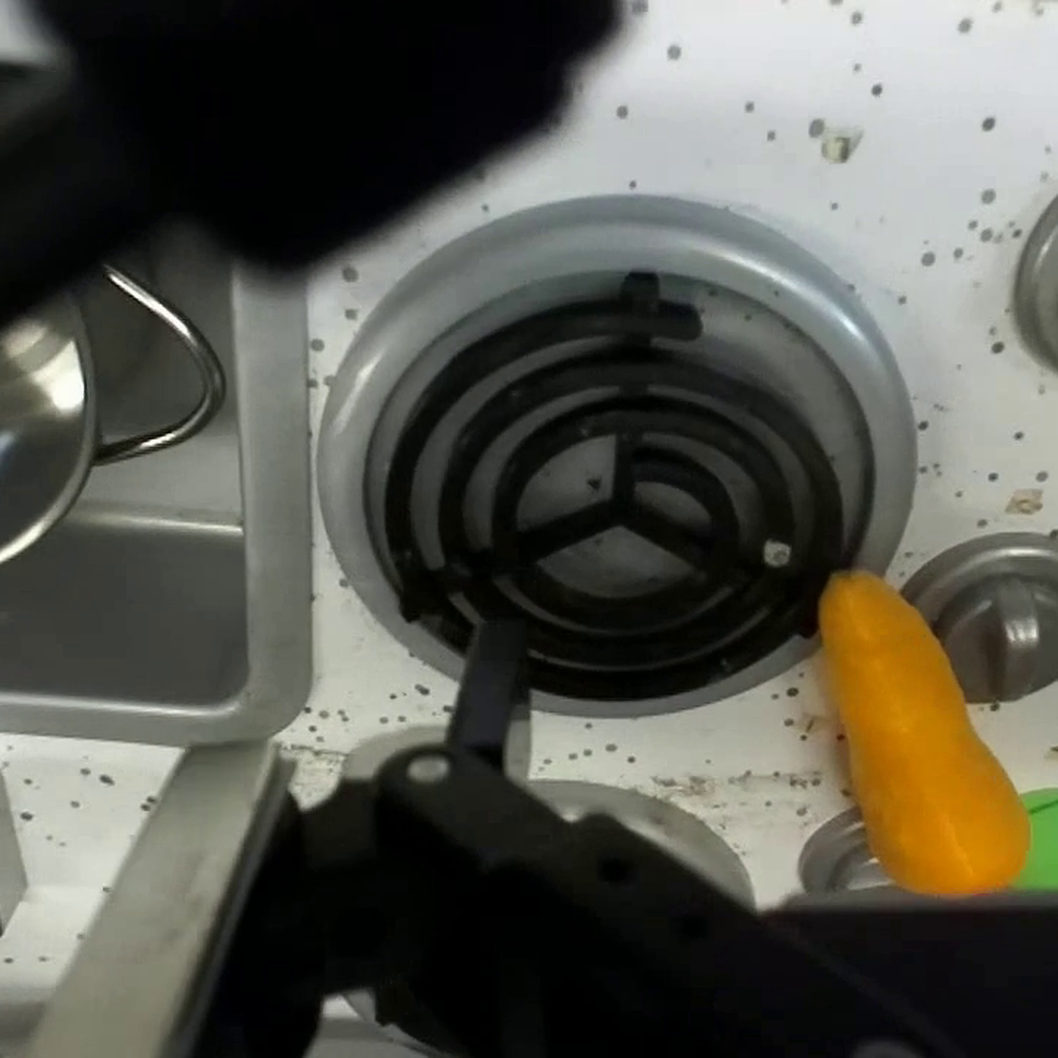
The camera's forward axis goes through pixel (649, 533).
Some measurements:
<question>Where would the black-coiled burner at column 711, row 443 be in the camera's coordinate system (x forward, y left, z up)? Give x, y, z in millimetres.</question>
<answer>(225, -15, 18)</answer>
